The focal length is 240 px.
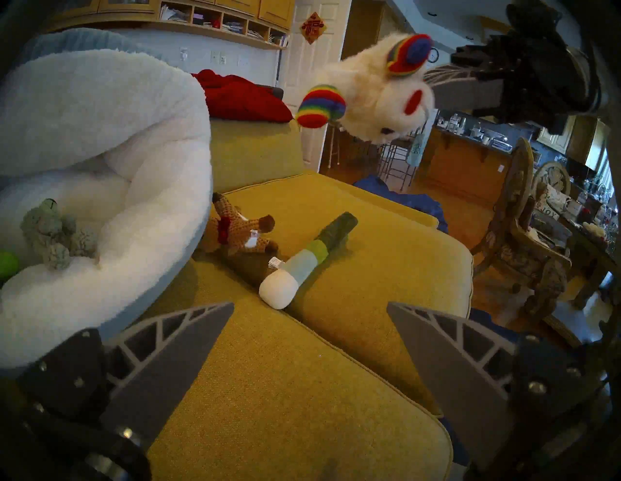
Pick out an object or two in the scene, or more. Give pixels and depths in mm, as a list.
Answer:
- brown knitted plush animal (240, 231): 411 mm
- chair (521, 187): 1060 mm

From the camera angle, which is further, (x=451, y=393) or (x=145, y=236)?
(x=145, y=236)

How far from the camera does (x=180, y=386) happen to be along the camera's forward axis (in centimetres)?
7.1

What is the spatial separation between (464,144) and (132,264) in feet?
14.604

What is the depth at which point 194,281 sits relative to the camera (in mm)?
363

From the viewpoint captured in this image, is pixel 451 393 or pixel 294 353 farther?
pixel 294 353

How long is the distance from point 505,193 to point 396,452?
1589mm

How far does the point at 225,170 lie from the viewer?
2.231 ft

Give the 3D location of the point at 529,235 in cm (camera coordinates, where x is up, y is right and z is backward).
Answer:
(2.9, 118.0, -109.1)

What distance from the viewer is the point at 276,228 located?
0.534m

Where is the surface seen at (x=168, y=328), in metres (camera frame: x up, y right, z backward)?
(-0.031, -0.050, -0.077)

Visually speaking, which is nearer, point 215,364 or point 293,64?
point 215,364

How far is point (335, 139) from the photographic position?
337.5 centimetres

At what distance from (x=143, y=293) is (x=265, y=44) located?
2611 mm

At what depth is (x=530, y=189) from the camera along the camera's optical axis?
1.019m

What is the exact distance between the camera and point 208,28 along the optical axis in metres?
1.441

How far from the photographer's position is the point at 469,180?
3.579 meters

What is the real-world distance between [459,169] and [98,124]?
175.23 inches
